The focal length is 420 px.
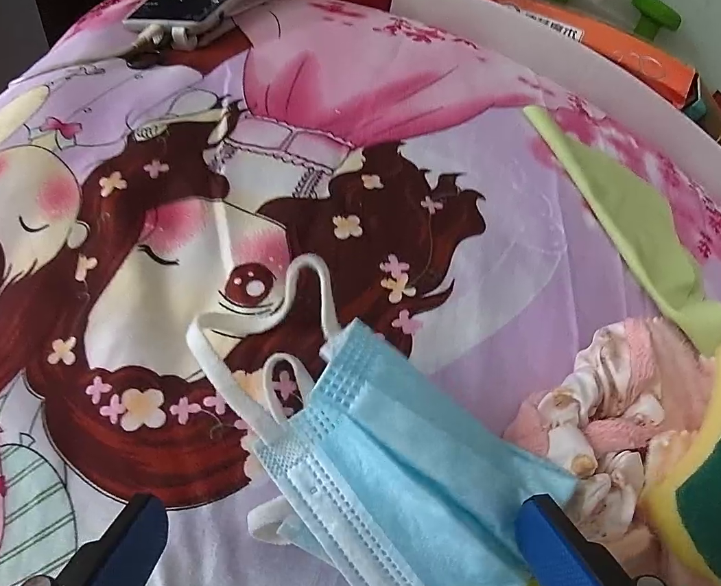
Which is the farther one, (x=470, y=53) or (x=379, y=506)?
(x=470, y=53)

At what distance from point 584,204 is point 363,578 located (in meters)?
0.223

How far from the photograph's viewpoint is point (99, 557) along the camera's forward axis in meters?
0.062

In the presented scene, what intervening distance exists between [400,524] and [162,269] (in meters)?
0.127

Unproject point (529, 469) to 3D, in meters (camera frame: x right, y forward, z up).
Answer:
(0.050, 0.106, -0.048)

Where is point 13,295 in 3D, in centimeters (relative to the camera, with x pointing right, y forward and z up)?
(-14.8, 13.8, 0.8)

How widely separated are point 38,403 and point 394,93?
242 millimetres

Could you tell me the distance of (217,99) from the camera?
0.208m

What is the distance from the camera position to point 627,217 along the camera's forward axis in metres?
0.224

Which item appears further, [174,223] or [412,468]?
[174,223]

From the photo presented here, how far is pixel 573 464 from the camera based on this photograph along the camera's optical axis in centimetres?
11.6

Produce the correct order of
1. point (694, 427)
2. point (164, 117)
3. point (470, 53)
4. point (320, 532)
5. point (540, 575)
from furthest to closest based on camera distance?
point (470, 53), point (164, 117), point (694, 427), point (320, 532), point (540, 575)

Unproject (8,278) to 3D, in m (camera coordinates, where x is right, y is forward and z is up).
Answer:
(-0.154, 0.140, 0.016)

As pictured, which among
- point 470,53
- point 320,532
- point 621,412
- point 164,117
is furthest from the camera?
point 470,53

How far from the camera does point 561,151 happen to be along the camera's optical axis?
232 mm

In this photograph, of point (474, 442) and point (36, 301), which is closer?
point (474, 442)

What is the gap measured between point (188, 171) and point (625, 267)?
22.9 cm

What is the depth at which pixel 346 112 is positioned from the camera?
218 millimetres

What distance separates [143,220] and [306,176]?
0.245 feet

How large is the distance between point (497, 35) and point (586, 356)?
31.2cm

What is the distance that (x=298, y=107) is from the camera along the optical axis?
215mm

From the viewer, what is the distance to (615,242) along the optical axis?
20.8 cm

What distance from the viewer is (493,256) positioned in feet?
0.605
